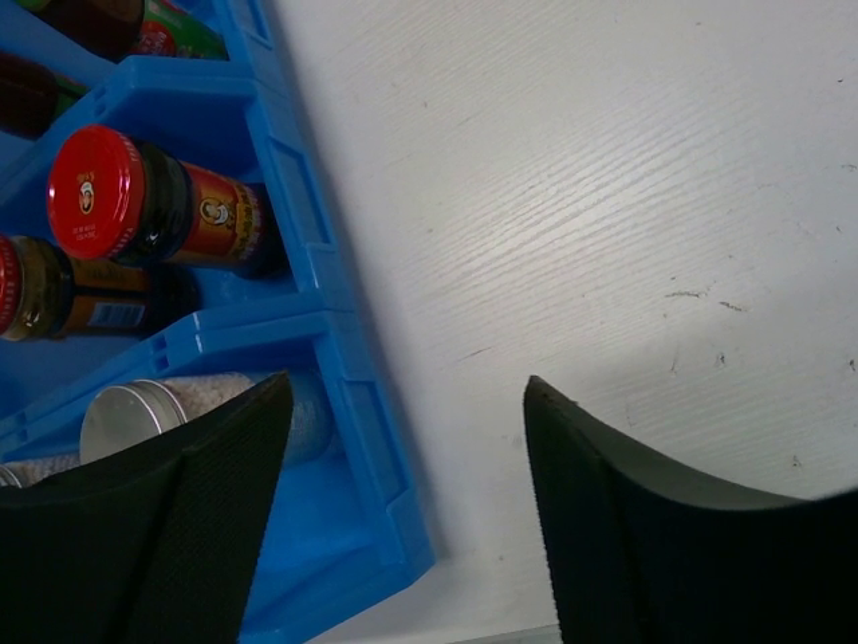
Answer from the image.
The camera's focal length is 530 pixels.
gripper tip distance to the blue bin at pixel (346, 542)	235 mm
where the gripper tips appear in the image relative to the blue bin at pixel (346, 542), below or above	Above
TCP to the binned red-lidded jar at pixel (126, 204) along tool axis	115 mm
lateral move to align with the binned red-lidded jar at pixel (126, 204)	Left by 135 mm
